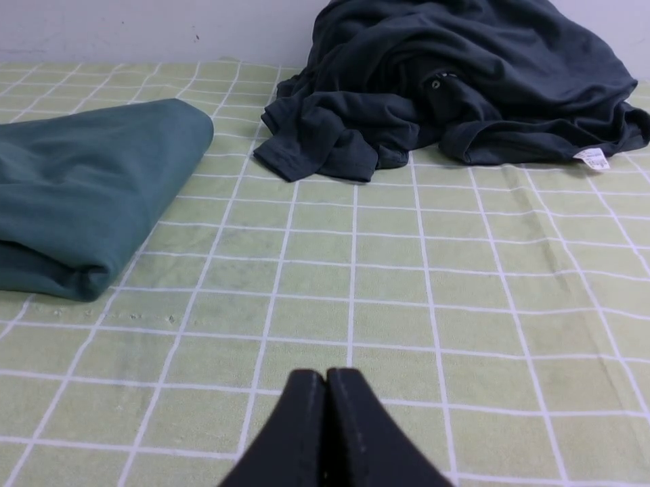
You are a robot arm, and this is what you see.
What's the distance from my viewpoint to the spot at (439, 290) (inches)? Answer in a sentence.
I'd estimate 15.3 in.
If I'm looking through this camera, how far away is the spot at (181, 167) (inches)? Answer in a sentence.
The camera is 18.2 in from the spot at (181, 167).
depth of the spot at (143, 208)
[inches] Tell me briefly.
Approximately 15.8 in.
Would the spot at (642, 290) be farther from the viewpoint than the spot at (619, 112)? Reply YES or NO.
NO
What is the true 3D distance from the spot at (439, 290) to the spot at (619, 112) (inches)? Answer in a sentence.
That's roughly 11.7 in.
Depth comparison between the spot at (152, 274) and the spot at (600, 222): which is farther? Answer in a sentence.
That's the spot at (600, 222).
